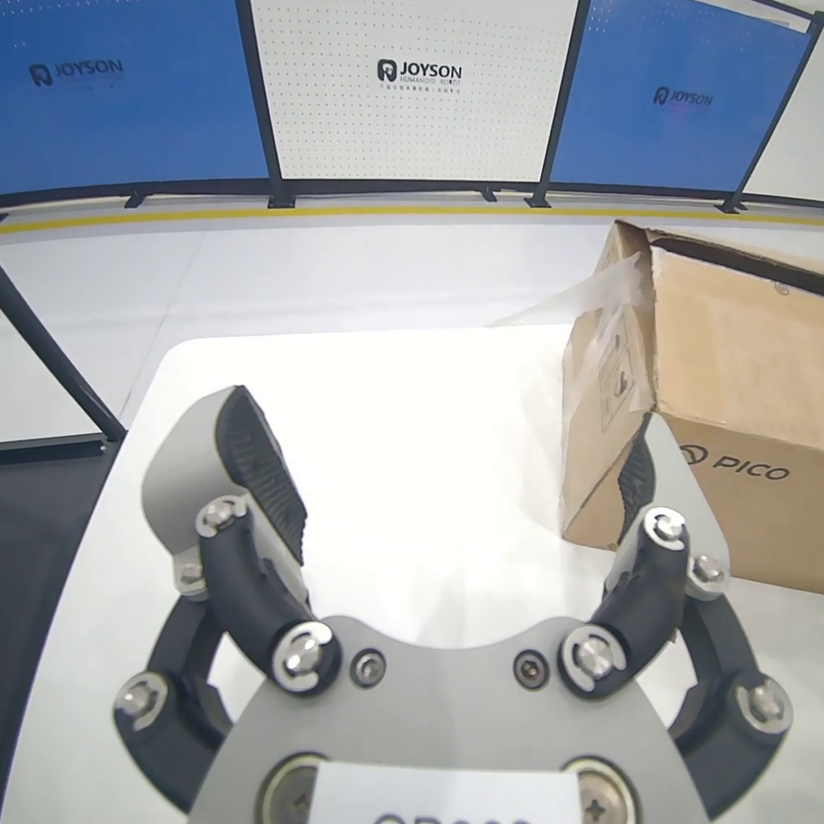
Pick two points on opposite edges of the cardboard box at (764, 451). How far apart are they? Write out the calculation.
Real size ~ 24.7 cm
Edges: (740, 576), (802, 259)
Size in pixels = sqrt((802 - 740)**2 + (576 - 259)**2) = 323 px
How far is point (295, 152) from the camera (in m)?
1.93
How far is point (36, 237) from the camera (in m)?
1.67
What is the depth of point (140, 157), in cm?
178.6
